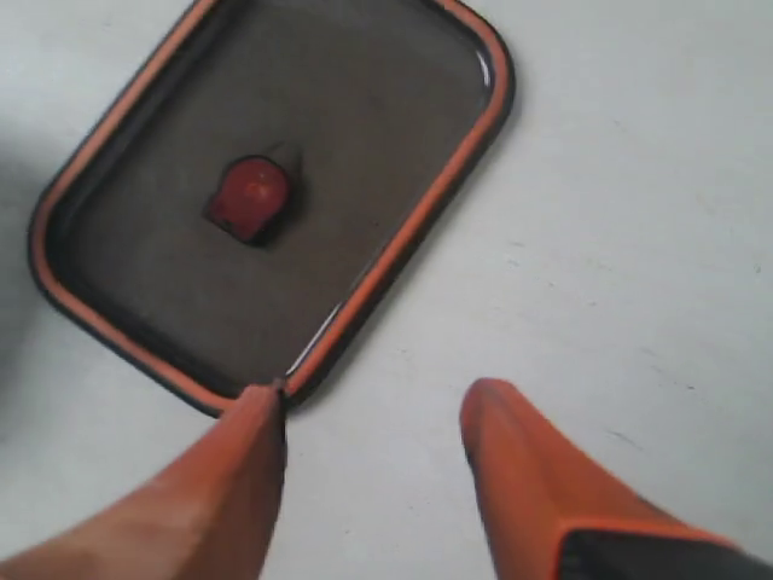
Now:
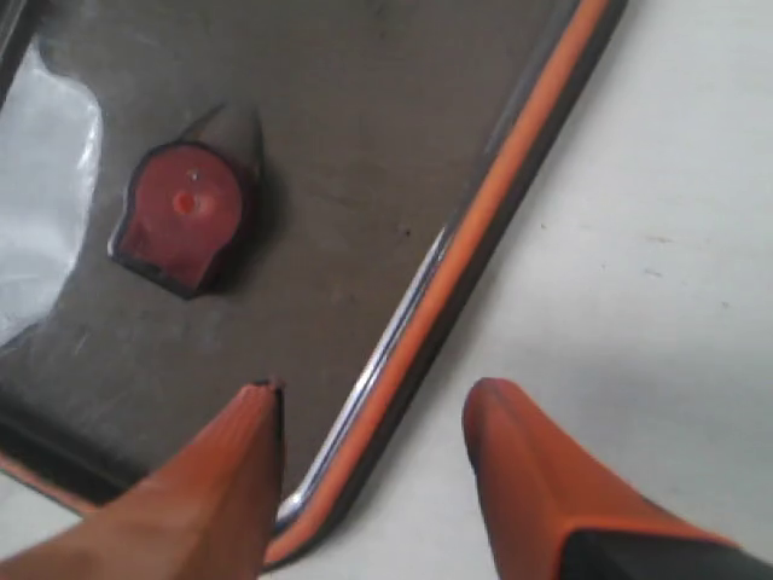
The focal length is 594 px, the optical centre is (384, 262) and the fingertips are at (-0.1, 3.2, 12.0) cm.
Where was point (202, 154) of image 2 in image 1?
[269, 164]
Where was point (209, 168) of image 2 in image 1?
[272, 173]
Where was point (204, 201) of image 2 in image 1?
[264, 191]
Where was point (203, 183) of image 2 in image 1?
[266, 180]
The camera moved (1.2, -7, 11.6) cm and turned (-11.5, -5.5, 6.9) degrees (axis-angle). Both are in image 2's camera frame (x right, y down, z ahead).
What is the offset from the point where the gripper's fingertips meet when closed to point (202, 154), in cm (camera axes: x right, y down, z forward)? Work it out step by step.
Match in image 1: (269, 164)
Lens distortion: small
With the camera's turn undone = (269, 164) rotated by (11.5, 5.5, -6.9) degrees = (304, 50)
Shift in y = 50 - 154 = -104 px
Pixels from centre = 50 - 262 = -212 px
Depth = (focal length × move down - pixels from centre × move ahead) / shift = (594 × (-7) - (-212) × 11.6) / (-104) = (-4158 - (-2459.2)) / (-104) = -1698.8 / (-104) = 16.3 cm
Right of the camera = (x - centre x) × depth / focal length = (202 - 384) × 16.3 / 594 = -5.0 cm
Down from the camera = (y - centre y) × depth / focal length = (154 - 262) × 16.3 / 594 = -3.0 cm
From the fingertips = (right, down, depth) - fingertips = (-5.0, -3.0, 16.3) - (-0.1, 3.2, 12.0) = (-4.9, -6.2, 4.3) cm
Between the fingers? no
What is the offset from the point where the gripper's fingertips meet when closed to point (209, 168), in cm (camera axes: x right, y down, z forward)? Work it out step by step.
Match in image 1: (272, 173)
Lens distortion: small
With the camera's turn undone = (272, 173) rotated by (11.5, 5.5, -6.9) degrees = (309, 60)
Shift in y = 60 - 168 = -108 px
Pixels from centre = 60 - 262 = -202 px
Depth = (focal length × move down - pixels from centre × move ahead) / shift = (594 × (-7) - (-202) × 11.6) / (-108) = (-4158 - (-2343.2)) / (-108) = -1814.8 / (-108) = 16.8 cm
Right of the camera = (x - centre x) × depth / focal length = (209 - 384) × 16.8 / 594 = -4.9 cm
Down from the camera = (y - centre y) × depth / focal length = (168 - 262) × 16.8 / 594 = -2.7 cm
From the fingertips = (right, down, depth) - fingertips = (-4.9, -2.7, 16.8) - (-0.1, 3.2, 12.0) = (-4.8, -5.9, 4.8) cm
Between the fingers? no
